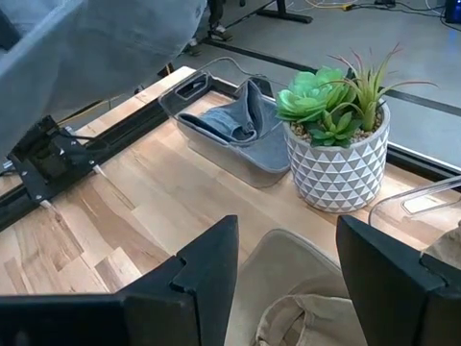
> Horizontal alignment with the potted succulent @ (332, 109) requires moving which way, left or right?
right
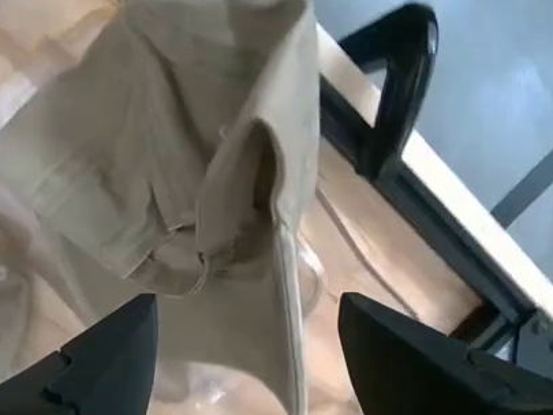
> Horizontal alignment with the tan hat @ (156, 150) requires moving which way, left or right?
left
